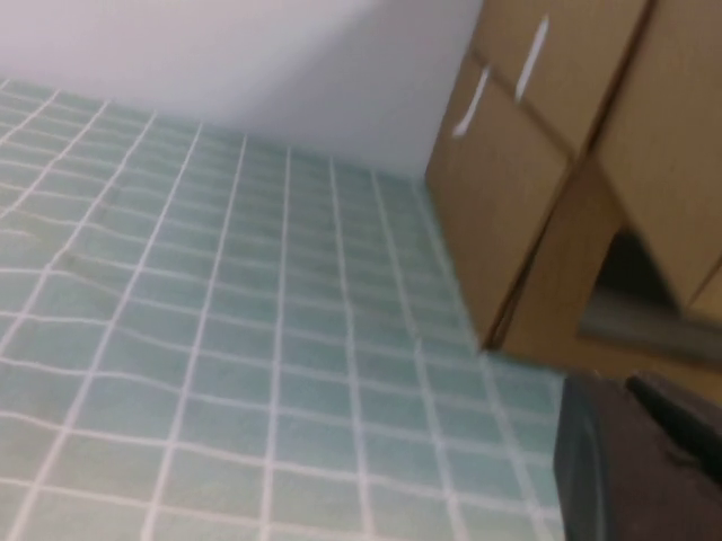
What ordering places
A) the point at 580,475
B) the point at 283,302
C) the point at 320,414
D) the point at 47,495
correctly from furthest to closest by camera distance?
the point at 283,302, the point at 320,414, the point at 47,495, the point at 580,475

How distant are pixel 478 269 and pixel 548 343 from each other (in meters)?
0.078

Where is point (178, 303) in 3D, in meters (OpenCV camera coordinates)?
(-0.106, 0.014, 0.412)

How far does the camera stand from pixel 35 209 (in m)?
0.459

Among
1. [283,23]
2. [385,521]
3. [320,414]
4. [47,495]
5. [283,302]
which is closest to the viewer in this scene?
[47,495]

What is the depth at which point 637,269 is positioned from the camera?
43.5cm

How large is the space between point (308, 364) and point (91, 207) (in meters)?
0.204

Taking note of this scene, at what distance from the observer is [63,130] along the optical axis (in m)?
0.580

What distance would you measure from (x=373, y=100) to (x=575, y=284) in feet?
1.070

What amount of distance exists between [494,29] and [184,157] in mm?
291

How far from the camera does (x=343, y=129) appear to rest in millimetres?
688

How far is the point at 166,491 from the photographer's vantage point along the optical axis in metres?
0.293

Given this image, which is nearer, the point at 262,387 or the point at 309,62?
the point at 262,387

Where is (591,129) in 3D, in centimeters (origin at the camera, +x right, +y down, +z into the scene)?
(13.5, -8.6, 39.2)

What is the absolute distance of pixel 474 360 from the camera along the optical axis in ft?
1.490

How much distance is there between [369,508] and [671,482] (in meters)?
0.256

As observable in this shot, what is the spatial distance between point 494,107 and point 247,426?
338 millimetres

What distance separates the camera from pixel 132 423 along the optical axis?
1.053 ft

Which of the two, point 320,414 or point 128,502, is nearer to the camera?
point 128,502

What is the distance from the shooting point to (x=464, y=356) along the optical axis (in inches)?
17.85

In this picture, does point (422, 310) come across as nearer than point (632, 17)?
No

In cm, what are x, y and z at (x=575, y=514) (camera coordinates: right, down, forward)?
(3.3, 3.5, 10.4)

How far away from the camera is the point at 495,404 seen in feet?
1.374
